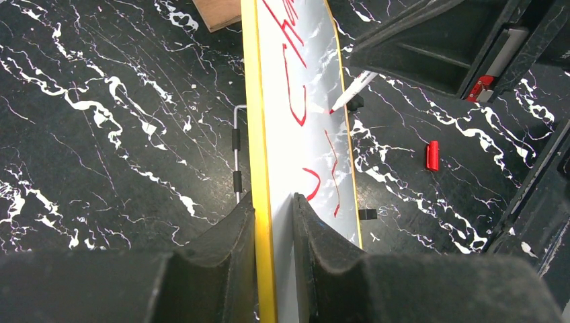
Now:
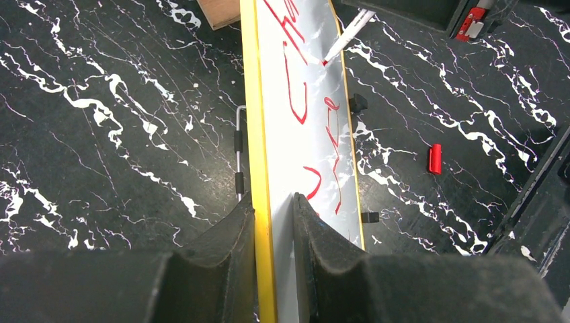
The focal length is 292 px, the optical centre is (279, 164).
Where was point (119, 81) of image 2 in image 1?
[119, 83]
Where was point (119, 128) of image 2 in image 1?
[119, 129]
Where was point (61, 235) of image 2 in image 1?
[62, 234]
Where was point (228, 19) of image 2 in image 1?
[224, 21]
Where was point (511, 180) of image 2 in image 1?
[510, 176]
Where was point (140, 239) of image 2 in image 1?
[139, 238]
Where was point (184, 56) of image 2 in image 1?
[182, 58]
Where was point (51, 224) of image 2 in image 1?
[52, 224]
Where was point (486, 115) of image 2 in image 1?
[484, 112]
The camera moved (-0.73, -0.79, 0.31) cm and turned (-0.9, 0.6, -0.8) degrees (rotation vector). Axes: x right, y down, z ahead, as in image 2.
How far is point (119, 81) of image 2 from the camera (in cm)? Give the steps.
Same point in image 1: (119, 83)
Lens distortion: small
With the camera's turn undone = (119, 83) rotated by (0.9, -0.6, 0.8) degrees = (115, 75)
Disparity in y = 75 − 81 = -6 px, too small to triangulate
Depth by eye ≈ 36.8 cm
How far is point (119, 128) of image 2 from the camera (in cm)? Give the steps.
Same point in image 1: (119, 129)
Lens distortion: small
With the camera's turn undone = (119, 129) rotated by (0.9, -0.6, 0.8) degrees = (115, 122)
Disparity in y = 122 − 128 = -6 px, too small to triangulate
Depth by eye ≈ 36.0 cm
